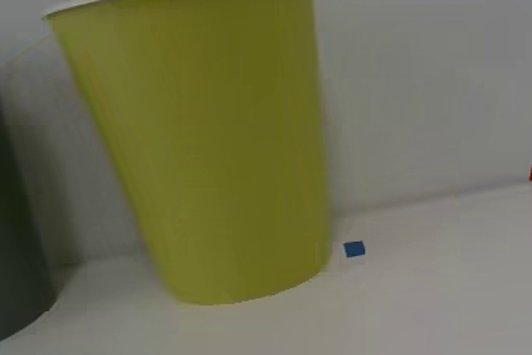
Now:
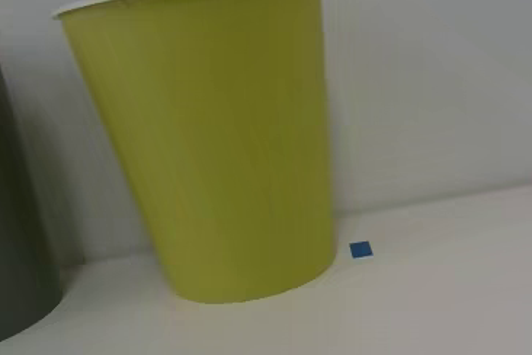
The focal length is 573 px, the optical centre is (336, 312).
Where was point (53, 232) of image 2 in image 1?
[45, 233]
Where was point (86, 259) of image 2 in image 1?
[79, 261]
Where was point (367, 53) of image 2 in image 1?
[360, 52]
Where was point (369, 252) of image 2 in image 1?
[363, 251]
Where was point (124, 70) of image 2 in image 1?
[116, 70]
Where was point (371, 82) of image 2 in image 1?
[364, 81]
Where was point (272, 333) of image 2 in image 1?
[267, 334]
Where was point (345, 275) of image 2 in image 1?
[340, 275]
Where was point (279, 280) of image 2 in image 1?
[274, 280]
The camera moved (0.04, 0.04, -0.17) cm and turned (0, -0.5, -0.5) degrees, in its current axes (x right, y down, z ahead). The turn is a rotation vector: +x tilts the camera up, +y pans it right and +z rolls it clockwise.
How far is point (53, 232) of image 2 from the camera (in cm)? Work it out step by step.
Same point in image 1: (45, 233)
Lens distortion: small
With the camera's turn undone = (45, 233) rotated by (0, 0.5, 0.5) degrees = (52, 231)
Disparity in x = 52 − 53 = -1 px, too small to triangulate
Depth by eye ≈ 60.3 cm
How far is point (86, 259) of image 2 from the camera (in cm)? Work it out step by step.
Same point in image 1: (79, 261)
Lens distortion: small
With the camera's turn undone = (79, 261) rotated by (0, 0.5, 0.5) degrees = (85, 259)
Disparity in x = 85 − 86 = -1 px, too small to triangulate
Depth by eye ≈ 62.2 cm
